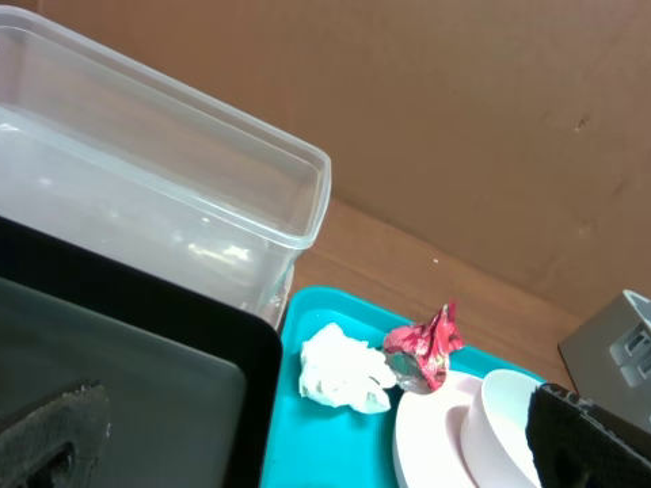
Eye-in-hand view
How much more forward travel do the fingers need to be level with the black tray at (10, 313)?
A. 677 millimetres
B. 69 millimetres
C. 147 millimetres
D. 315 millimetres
C. 147 millimetres
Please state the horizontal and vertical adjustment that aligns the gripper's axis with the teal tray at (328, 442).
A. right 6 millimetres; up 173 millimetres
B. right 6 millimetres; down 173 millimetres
B. right 6 millimetres; down 173 millimetres
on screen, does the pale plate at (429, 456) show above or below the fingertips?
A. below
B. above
A. below
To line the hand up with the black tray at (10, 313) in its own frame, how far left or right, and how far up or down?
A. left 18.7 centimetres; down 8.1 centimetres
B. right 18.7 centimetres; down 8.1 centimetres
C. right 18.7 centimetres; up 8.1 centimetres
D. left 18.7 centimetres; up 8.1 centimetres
A. left 18.7 centimetres; down 8.1 centimetres
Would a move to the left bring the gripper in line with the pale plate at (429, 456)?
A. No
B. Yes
A. No
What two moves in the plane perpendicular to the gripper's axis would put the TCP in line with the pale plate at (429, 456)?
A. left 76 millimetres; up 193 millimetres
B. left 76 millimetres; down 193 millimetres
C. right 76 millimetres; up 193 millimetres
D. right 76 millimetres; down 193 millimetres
D. right 76 millimetres; down 193 millimetres
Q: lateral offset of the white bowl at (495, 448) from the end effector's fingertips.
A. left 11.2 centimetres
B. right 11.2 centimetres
B. right 11.2 centimetres
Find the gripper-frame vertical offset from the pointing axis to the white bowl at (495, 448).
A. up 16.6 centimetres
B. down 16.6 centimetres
B. down 16.6 centimetres
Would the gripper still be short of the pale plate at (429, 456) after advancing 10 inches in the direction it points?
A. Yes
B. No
B. No
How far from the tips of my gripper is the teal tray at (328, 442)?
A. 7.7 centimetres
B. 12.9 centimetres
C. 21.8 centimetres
C. 21.8 centimetres
